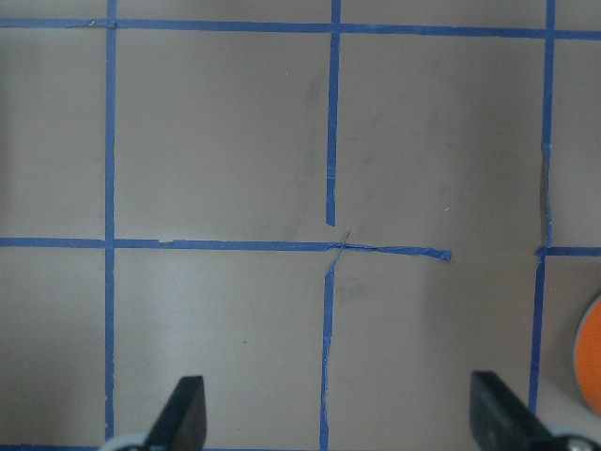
Input: Calculate the distance from the spot at (164, 238) to the spot at (17, 79). Use cm. Roughly is fine.
Output: 23
Input: What depth would a depth sensor at the camera report for the spot at (431, 391) in cm? Roughly is fine.
Output: 50
Input: Distance, the spot at (240, 74) to the spot at (563, 277) in cm? Roughly is fine.
Output: 42
Input: Say the depth of the spot at (585, 234). Use cm. Roughly is fine.
Output: 49
Input: Estimate depth: the spot at (313, 398). Use cm. Roughly is fine.
Output: 50
Input: What depth does the camera see the spot at (563, 277) at in cm? Roughly is fine.
Output: 49
Input: Tell me the distance between the spot at (431, 391) and the spot at (313, 398). Use cm. Roughly is fine.
Output: 13
Input: Along the viewing direction, how far away is the spot at (164, 238) in cm? Roughly is fine.
Output: 48
